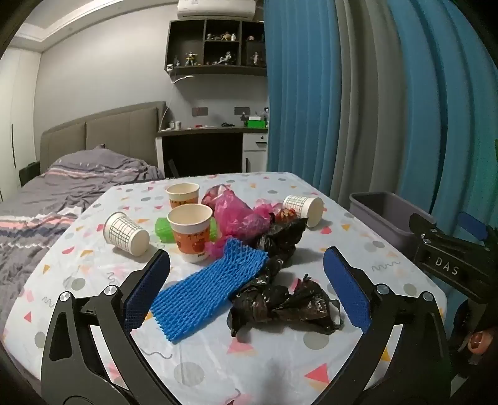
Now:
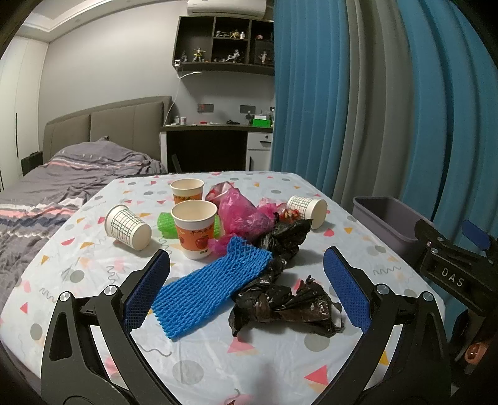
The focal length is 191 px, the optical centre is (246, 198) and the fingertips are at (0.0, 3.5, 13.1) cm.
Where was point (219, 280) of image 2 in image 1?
[217, 282]
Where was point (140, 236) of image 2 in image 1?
[138, 242]
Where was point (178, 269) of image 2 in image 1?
[176, 273]
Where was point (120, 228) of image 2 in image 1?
[119, 235]
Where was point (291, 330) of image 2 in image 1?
[290, 329]
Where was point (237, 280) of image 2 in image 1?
[234, 282]
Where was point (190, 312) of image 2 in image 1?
[189, 314]
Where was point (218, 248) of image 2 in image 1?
[215, 251]
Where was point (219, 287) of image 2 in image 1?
[217, 289]
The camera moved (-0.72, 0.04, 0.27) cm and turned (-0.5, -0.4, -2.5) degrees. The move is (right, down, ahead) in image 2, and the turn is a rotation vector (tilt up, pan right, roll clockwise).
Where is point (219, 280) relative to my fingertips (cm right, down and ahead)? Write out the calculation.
In image 1: (217, 282)
Lens distortion: small
With the camera's turn undone = (217, 282) rotated by (0.5, 0.4, 2.5) degrees = (215, 279)
Shift in x = 215 - 219 = -4 px, too small to triangulate
Depth: about 24.4 cm
Right of the camera: about -3.7 cm
Down from the camera: about 11.3 cm
From the fingertips = (right, down, depth) - fingertips = (-3.7, 11.3, 24.4) - (0.0, 3.5, 13.1) = (-3.7, 7.8, 11.3) cm
Between the fingers? no
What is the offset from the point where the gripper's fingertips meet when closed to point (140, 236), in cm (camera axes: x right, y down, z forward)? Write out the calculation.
In image 1: (138, 242)
Lens distortion: too large to triangulate
Depth: about 28.5 cm
Right of the camera: about -18.2 cm
Down from the camera: about 6.5 cm
From the fingertips = (right, down, depth) - fingertips = (-18.2, 6.5, 28.5) - (0.0, 3.5, 13.1) = (-18.2, 3.0, 15.4) cm
Between the fingers? no
